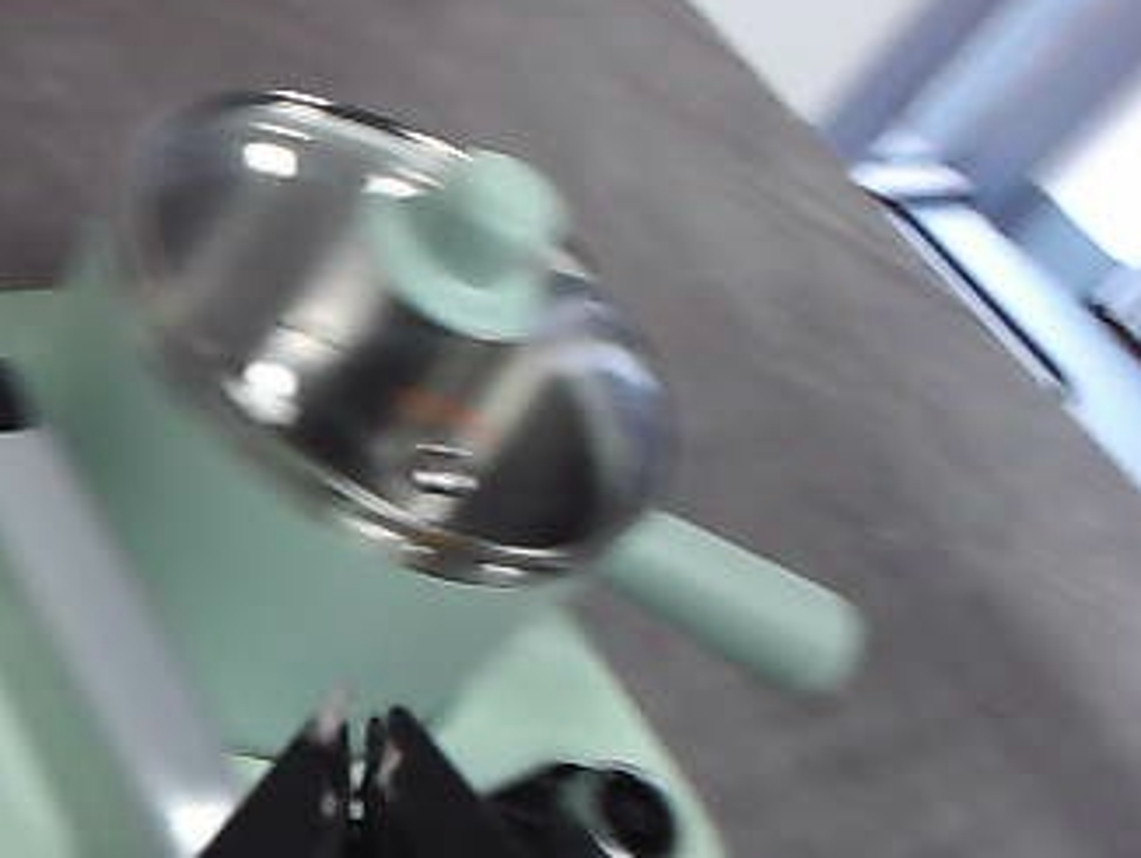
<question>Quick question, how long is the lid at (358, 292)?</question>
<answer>Around 15 cm long.</answer>
